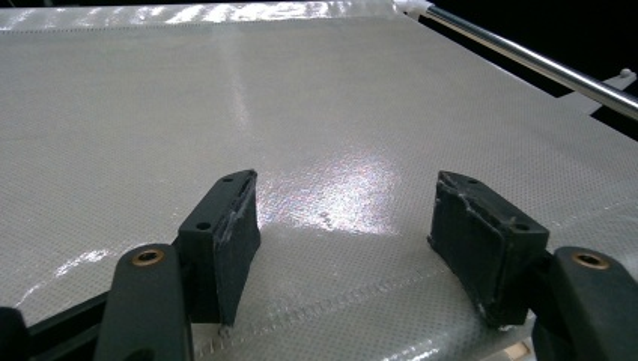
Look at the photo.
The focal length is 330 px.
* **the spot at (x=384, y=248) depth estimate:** 0.116 m
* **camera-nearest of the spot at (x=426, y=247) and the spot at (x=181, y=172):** The spot at (x=426, y=247)
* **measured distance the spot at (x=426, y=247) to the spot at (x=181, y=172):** 0.123 m
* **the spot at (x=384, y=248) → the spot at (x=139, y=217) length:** 0.097 m
